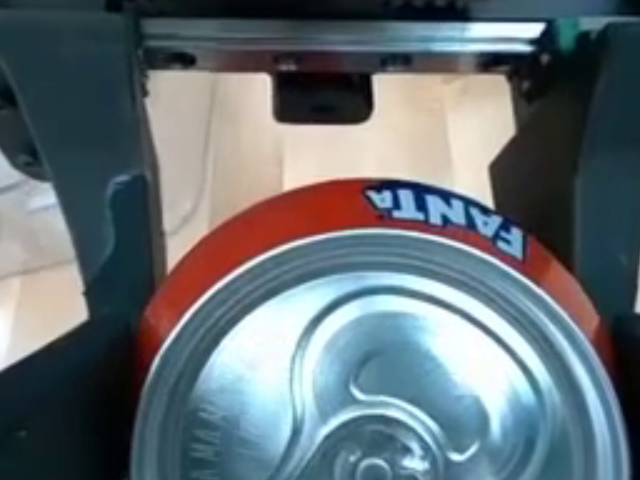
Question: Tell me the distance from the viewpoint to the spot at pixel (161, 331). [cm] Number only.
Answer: 8.8

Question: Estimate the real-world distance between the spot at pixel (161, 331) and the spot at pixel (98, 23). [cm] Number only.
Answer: 5.4

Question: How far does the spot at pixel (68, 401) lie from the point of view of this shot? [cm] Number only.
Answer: 8.2

